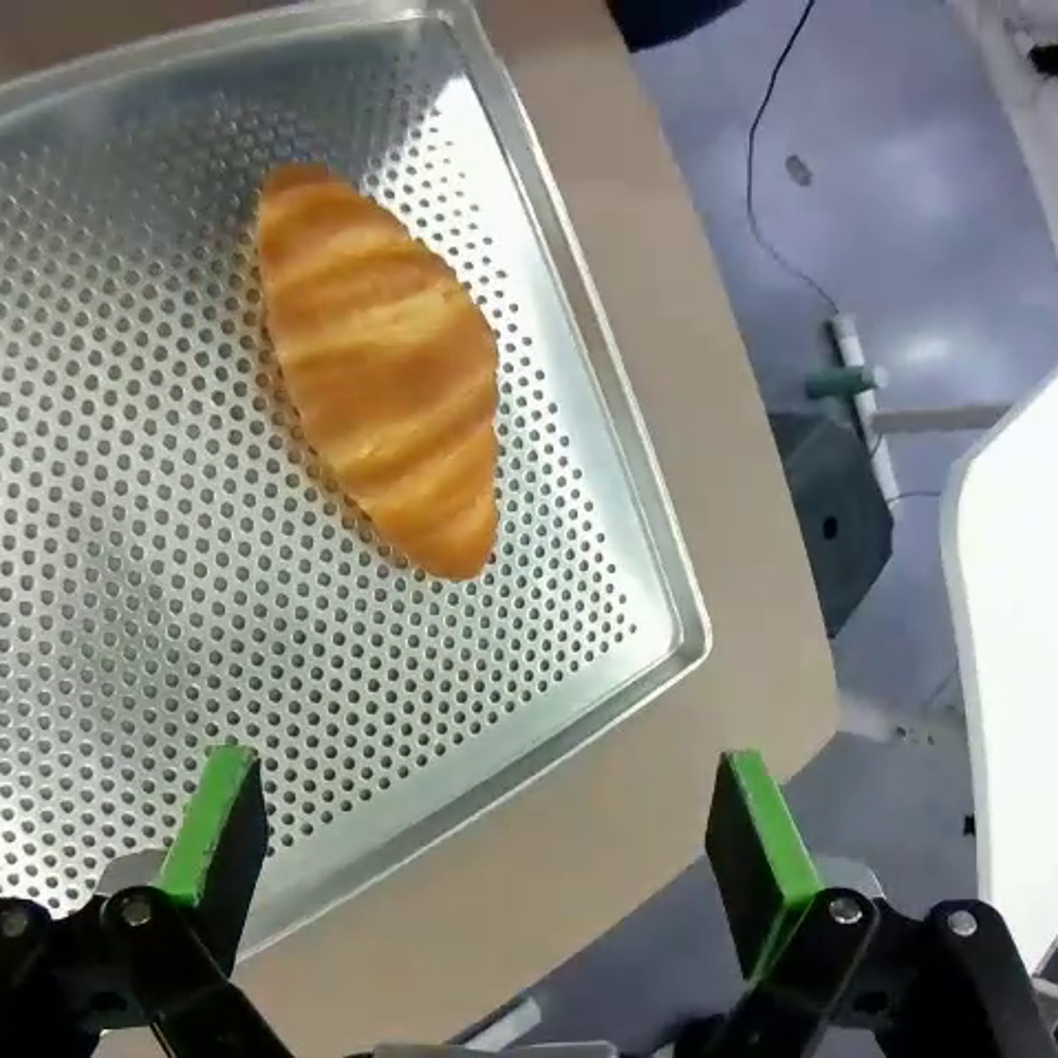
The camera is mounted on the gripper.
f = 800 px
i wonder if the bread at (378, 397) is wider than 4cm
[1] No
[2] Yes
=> [2]
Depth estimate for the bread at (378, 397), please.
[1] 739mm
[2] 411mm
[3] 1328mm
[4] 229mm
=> [4]
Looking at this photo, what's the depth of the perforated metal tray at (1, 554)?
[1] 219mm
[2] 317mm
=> [1]
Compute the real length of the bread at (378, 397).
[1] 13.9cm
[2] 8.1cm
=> [1]
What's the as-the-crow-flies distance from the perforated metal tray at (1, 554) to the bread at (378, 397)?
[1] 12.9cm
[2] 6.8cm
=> [1]
